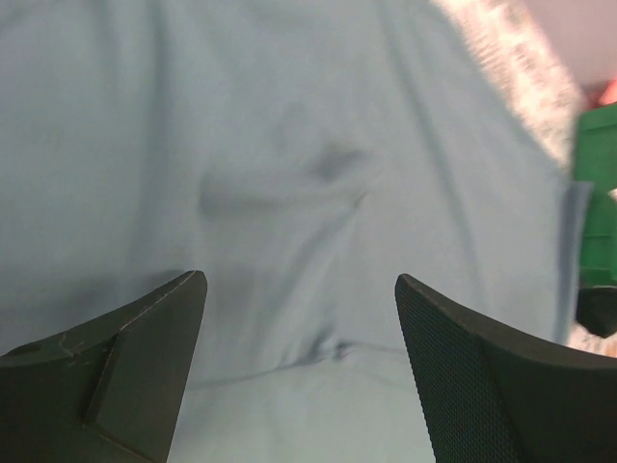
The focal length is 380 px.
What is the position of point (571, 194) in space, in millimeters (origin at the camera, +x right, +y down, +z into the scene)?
(348, -52, 481)

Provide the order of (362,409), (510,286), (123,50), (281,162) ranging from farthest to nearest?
(510,286) > (362,409) > (281,162) > (123,50)

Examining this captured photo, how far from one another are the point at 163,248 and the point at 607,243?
0.50 m

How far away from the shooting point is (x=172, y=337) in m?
0.11

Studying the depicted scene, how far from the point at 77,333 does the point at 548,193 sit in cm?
50.1

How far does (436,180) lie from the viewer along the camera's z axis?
0.970ft

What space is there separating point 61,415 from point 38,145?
0.11 metres

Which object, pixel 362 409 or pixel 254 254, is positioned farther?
pixel 362 409

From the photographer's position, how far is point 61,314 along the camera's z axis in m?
0.14

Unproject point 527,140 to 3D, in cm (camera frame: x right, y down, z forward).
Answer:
(24.7, -10.3, 40.7)

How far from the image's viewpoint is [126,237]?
0.15m

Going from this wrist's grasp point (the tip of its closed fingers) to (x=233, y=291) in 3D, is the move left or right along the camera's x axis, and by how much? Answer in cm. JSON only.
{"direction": "left", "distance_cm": 3.2}

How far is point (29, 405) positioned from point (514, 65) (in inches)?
18.52

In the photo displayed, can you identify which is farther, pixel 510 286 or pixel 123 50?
pixel 510 286

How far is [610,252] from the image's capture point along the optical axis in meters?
0.43

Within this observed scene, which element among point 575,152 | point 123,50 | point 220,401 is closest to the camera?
point 123,50

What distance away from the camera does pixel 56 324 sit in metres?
0.14

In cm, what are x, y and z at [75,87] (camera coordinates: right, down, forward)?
(-8.7, -5.7, 14.4)

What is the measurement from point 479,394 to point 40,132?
161mm

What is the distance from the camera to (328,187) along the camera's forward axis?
0.22m

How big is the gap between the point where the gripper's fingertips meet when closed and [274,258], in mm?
53

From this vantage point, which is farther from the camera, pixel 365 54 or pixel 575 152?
pixel 575 152

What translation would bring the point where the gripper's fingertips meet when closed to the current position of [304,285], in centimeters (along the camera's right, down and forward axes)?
(0.3, 1.1, 6.3)

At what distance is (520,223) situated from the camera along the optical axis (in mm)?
393

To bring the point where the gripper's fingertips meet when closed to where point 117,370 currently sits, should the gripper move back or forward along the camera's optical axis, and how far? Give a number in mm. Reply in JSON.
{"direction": "back", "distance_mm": 69}

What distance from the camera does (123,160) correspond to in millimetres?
154

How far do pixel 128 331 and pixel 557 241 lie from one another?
519mm
